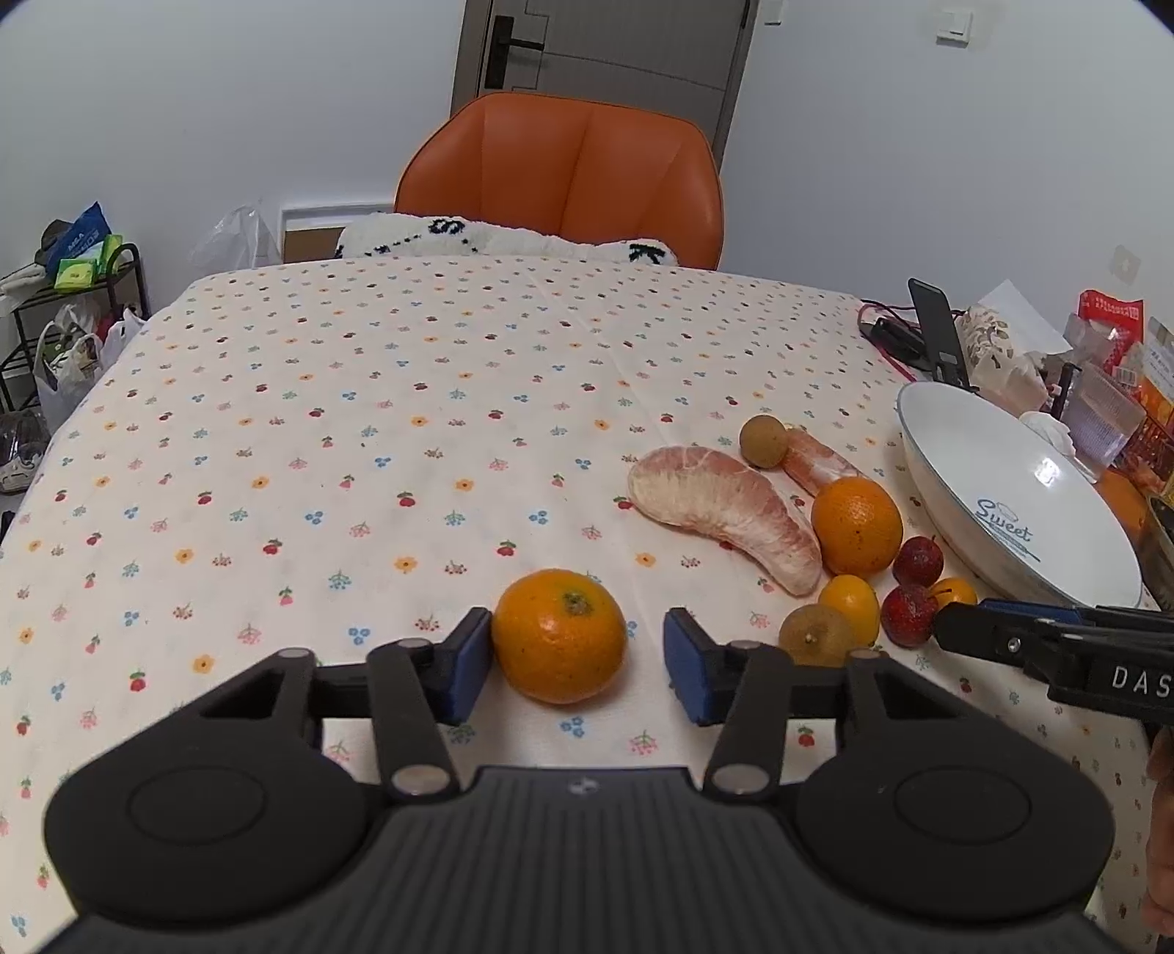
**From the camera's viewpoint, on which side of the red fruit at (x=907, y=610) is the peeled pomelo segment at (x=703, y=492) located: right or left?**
left

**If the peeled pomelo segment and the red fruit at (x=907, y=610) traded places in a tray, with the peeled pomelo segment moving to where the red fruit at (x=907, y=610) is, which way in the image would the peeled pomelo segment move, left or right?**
right

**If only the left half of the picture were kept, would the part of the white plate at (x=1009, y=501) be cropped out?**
yes

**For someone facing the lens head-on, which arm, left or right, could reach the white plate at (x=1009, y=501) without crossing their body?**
left

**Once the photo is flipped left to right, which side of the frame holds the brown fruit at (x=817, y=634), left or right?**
left

